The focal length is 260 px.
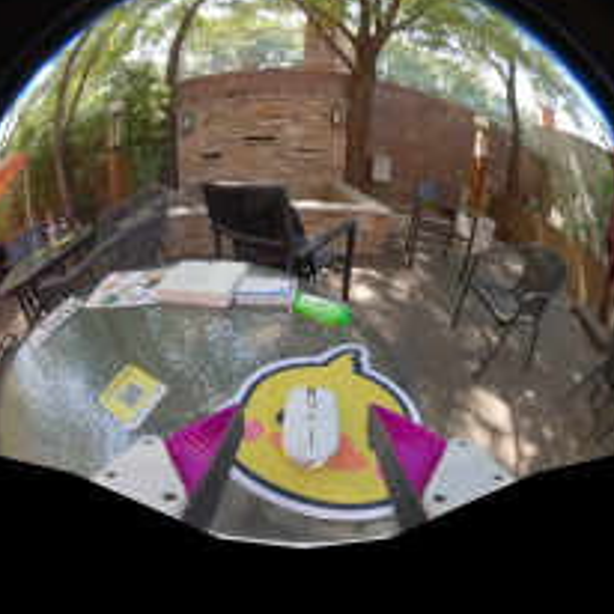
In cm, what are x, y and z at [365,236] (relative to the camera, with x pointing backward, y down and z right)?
(-242.6, -68.0, 56.3)

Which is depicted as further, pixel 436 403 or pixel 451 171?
pixel 451 171

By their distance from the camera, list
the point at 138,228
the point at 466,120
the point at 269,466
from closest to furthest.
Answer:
the point at 269,466, the point at 138,228, the point at 466,120

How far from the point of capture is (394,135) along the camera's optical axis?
3.53 m

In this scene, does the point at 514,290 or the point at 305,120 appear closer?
the point at 514,290

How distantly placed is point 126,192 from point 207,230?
192.7 centimetres

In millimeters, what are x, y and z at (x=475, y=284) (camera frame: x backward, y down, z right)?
(-1320, -139, 1007)

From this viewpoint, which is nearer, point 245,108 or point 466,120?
point 245,108

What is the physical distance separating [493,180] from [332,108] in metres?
3.80

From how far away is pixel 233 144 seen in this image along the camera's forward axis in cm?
321.1

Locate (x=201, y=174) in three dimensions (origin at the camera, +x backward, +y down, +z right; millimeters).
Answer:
(-3383, -2041, -1610)

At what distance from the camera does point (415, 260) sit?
2.49 metres

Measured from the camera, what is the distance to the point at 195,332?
1.258 ft

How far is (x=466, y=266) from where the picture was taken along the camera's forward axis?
2070 millimetres

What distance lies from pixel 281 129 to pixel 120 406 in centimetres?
402.2

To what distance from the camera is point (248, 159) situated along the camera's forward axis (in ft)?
11.11

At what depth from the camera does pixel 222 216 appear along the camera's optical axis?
3.366ft

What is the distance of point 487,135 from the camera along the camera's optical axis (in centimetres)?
240.1

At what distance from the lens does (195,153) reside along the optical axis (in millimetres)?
3169

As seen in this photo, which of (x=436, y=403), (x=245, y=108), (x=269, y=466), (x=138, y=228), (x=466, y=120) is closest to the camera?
(x=269, y=466)

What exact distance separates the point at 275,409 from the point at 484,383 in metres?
1.44

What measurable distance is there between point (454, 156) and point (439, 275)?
338.4cm

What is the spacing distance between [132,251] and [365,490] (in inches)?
36.26
